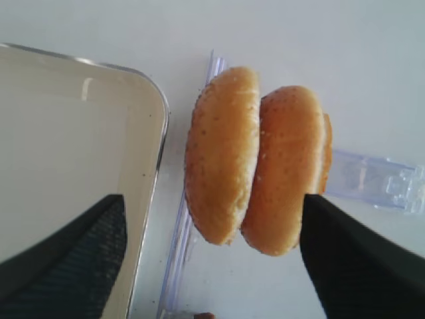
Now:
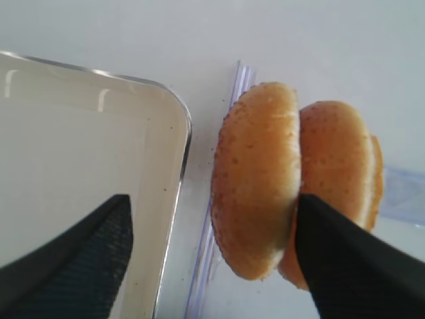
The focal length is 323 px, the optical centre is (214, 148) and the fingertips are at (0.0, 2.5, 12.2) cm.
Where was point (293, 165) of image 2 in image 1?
[252, 133]
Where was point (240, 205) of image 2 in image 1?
[207, 172]
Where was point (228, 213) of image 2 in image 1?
[197, 180]
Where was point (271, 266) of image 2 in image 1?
[235, 225]
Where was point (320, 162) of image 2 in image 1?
[279, 136]
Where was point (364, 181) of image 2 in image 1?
[316, 150]
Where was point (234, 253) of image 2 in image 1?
[202, 217]
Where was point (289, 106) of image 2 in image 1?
[251, 85]
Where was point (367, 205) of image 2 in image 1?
[318, 171]
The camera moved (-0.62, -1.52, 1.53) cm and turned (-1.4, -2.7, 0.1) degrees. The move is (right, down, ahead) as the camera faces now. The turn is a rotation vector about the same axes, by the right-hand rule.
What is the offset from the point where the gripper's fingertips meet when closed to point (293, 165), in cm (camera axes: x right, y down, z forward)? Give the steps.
Same point in image 1: (252, 133)
Lens distortion: small
Corrected for the turn = (252, 133) rotated by (1.4, 2.7, -0.1) degrees = (268, 125)
Disparity in y = 125 - 165 = -40 px
Pixels from centre = 125 - 148 = -23 px
Depth = (focal length * move down - pixels from centre * move ahead) / disparity = (323 * (-1.52) - (-23) * 1.53) / (-40) = (-490.96 - (-35.19)) / (-40) = -455.77 / (-40) = 11.4 cm
Right of the camera = (x - centre x) * depth / focal length = (293 - 214) * 11.4 / 323 = 2.8 cm
Down from the camera = (y - centre y) * depth / focal length = (165 - 148) * 11.4 / 323 = 0.6 cm
From the fingertips = (right, down, depth) - fingertips = (2.8, 0.6, 11.4) - (0.0, 2.5, 12.2) = (2.8, -1.9, -0.8) cm
Would closing now pinch that exact spot? no
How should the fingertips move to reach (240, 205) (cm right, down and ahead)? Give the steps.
Same point in image 1: (207, 172)
Lens distortion: small
Corrected for the turn = (207, 172) rotated by (1.4, 2.7, -0.1) degrees = (222, 164)
Disparity in y = 164 - 205 = -41 px
Pixels from centre = 164 - 148 = 16 px
Depth = (focal length * move down - pixels from centre * move ahead) / disparity = (323 * (-1.52) - 16 * 1.53) / (-41) = (-490.96 - 24.48) / (-41) = -515.44 / (-41) = 12.6 cm
Right of the camera = (x - centre x) * depth / focal length = (240 - 214) * 12.6 / 323 = 1.0 cm
Down from the camera = (y - centre y) * depth / focal length = (205 - 148) * 12.6 / 323 = 2.2 cm
From the fingertips = (right, down, depth) - fingertips = (1.0, 2.2, 12.6) - (0.0, 2.5, 12.2) = (1.0, -0.3, 0.4) cm
Would closing now pinch that exact spot? yes
